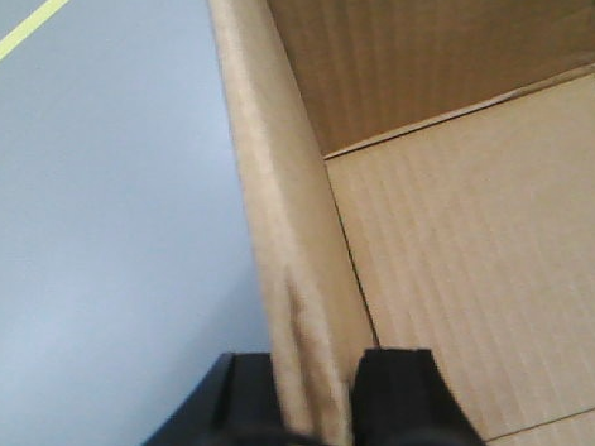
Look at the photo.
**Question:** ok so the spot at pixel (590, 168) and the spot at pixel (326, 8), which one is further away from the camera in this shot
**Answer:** the spot at pixel (590, 168)

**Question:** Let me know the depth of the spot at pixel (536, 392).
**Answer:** roughly 27.6 centimeters

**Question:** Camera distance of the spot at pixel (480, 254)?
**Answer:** roughly 29.9 centimeters

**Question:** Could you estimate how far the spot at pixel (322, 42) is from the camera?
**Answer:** roughly 24.3 centimeters

